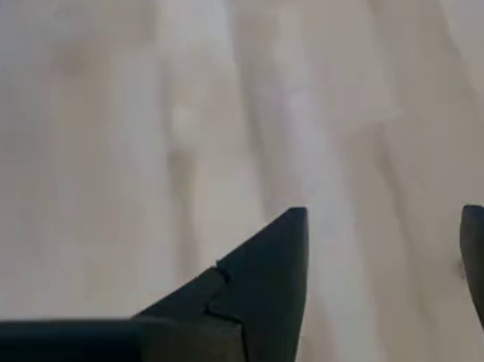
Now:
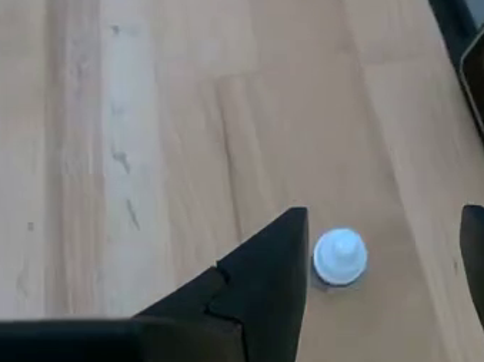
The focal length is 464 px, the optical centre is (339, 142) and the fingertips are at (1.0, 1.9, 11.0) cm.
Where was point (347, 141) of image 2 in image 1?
[478, 170]
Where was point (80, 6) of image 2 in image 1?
[262, 72]
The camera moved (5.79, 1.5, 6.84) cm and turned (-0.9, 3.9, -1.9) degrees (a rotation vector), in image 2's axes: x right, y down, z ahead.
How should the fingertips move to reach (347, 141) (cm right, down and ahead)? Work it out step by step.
Same point in image 1: (478, 170)
Lens distortion: small
Without the rotation = (478, 170) rotated by (0.9, -3.9, 1.9) degrees = (443, 166)
Parallax in x = 443 − 347 = 96 px
Pixels from centre = 443 − 339 = 104 px
Depth = (focal length × move right − pixels from centre × move ahead) ÷ parallax = (464 × 5.79 − 104 × 6.84) ÷ 96 = (2686.56 − 711.36) ÷ 96 = 1975.2 ÷ 96 = 20.6 cm
Right of the camera = (x − centre x) × depth ÷ focal length = (347 − 339) × 20.6 ÷ 464 = 0.4 cm
Down from the camera = (y − centre y) × depth ÷ focal length = (141 − 142) × 20.6 ÷ 464 = 0.0 cm
From the fingertips = (right, down, depth) − fingertips = (0.4, 0.0, 20.6) − (1.0, 1.9, 11.0) = (-0.6, -1.9, 9.6) cm
Between the fingers? no
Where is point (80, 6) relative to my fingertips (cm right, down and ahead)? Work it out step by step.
Same point in image 1: (262, 72)
Lens distortion: small
Without the rotation = (262, 72) rotated by (0.9, -3.9, 1.9) degrees = (231, 60)
Parallax in x = 231 − 80 = 151 px
Pixels from centre = 231 − 339 = -108 px
Depth = (focal length × move right − pixels from centre × move ahead) ÷ parallax = (464 × 5.79 − (-108) × 6.84) ÷ 151 = (2686.56 − (-738.72)) ÷ 151 = 3425.28 ÷ 151 = 22.7 cm
Right of the camera = (x − centre x) × depth ÷ focal length = (80 − 339) × 22.7 ÷ 464 = -12.7 cm
Down from the camera = (y − centre y) × depth ÷ focal length = (6 − 142) × 22.7 ÷ 464 = -6.7 cm
From the fingertips = (right, down, depth) − fingertips = (-12.7, -6.7, 22.7) − (1.0, 1.9, 11.0) = (-13.7, -8.6, 11.7) cm
Between the fingers? no
